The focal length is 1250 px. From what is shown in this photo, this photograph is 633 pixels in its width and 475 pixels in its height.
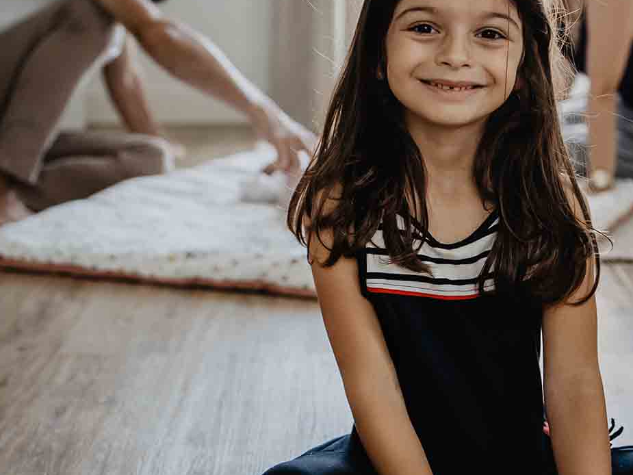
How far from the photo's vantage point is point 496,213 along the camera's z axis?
47.4 inches

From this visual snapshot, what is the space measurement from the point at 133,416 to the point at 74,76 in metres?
1.39

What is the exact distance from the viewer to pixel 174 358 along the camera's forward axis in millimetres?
1981

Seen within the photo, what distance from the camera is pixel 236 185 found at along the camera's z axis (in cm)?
315

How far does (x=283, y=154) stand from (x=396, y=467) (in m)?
1.35

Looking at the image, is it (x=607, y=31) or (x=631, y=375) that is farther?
(x=607, y=31)

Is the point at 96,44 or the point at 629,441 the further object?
the point at 96,44

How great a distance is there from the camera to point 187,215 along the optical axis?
279cm

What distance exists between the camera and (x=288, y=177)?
2705mm

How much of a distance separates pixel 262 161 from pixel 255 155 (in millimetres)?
143

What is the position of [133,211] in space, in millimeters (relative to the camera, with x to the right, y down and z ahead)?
(-398, -56, 2794)

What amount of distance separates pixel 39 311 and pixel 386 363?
1213 mm

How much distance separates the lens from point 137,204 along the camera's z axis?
2.86 meters

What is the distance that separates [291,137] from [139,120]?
4.08ft

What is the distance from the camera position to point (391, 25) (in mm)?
1156

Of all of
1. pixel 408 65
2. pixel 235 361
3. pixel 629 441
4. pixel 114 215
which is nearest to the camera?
pixel 408 65

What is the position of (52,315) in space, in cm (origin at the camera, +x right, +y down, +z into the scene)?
(-46, 14, 223)

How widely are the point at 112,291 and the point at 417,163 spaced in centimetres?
130

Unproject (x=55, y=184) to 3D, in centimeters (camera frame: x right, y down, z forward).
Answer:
(-62, -13, 309)

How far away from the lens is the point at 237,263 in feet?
7.88

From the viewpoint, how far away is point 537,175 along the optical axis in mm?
1197

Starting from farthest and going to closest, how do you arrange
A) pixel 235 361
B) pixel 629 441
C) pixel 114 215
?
pixel 114 215 > pixel 235 361 > pixel 629 441

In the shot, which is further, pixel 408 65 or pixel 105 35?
pixel 105 35
